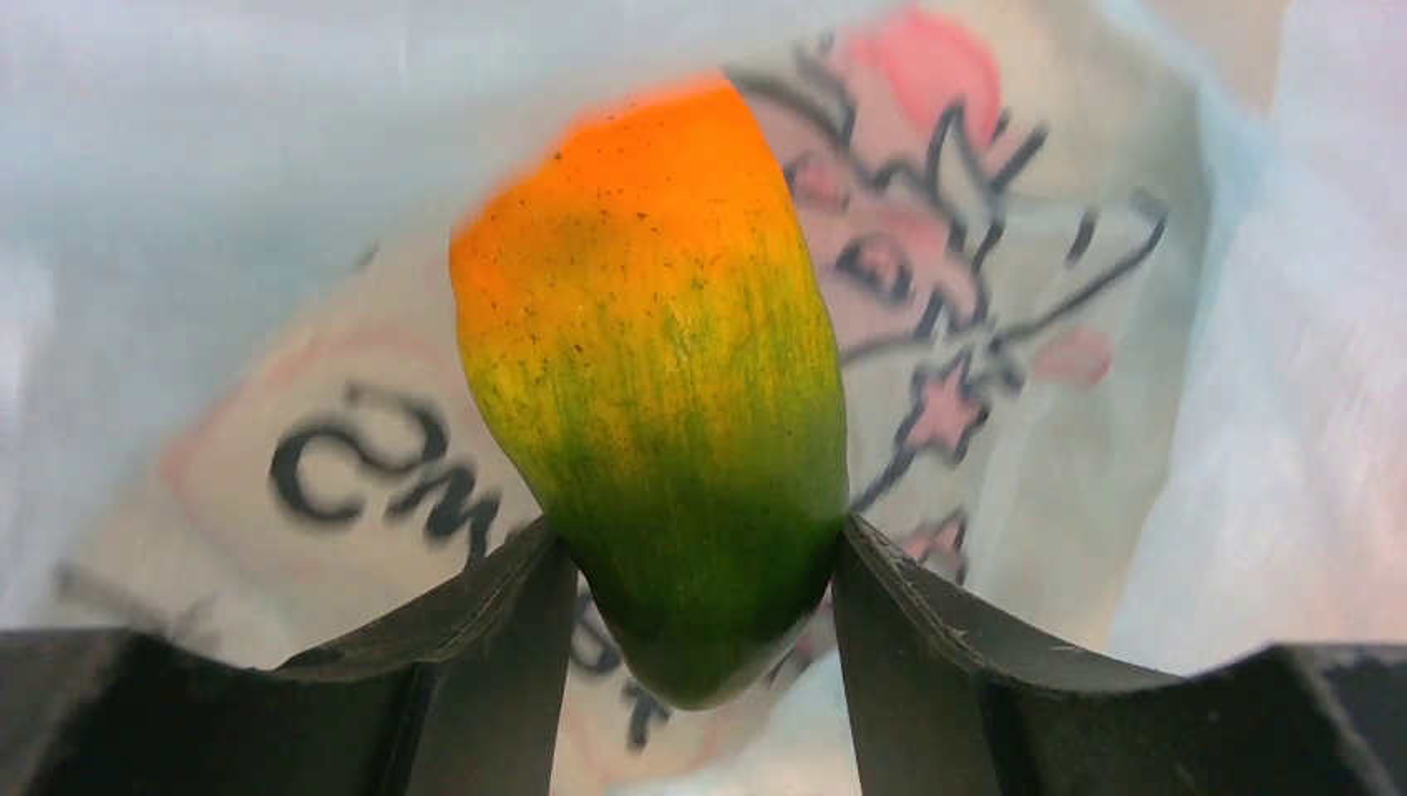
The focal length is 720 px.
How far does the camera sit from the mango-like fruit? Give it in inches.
4.0
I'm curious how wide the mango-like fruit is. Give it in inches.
2.2
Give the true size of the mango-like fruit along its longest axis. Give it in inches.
3.9
